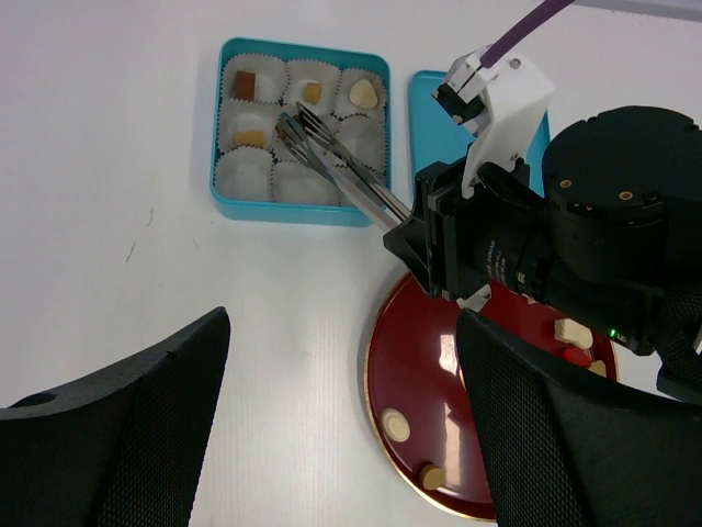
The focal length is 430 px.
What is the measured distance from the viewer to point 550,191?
6.87 inches

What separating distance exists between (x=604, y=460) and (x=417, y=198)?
0.744 feet

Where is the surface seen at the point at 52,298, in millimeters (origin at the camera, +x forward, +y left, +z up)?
(426, 300, -32)

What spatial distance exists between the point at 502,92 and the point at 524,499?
0.191m

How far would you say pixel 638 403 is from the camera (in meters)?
0.069

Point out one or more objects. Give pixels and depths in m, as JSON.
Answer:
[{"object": "teal box", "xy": [215, 143], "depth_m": 0.445}]

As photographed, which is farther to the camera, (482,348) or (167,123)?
(167,123)

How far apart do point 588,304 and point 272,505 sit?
0.366m

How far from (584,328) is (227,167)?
449mm

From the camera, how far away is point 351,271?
48.6 cm

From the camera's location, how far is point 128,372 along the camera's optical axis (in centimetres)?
9.1

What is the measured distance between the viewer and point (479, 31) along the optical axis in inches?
22.62

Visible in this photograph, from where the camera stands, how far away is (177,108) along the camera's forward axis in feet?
1.581

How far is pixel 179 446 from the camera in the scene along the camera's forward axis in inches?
4.14

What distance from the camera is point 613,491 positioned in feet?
0.214

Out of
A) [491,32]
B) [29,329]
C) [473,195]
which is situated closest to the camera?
[473,195]

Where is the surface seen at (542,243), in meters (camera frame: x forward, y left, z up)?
(0.237, -0.105, 0.012)

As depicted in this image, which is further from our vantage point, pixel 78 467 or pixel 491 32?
pixel 491 32
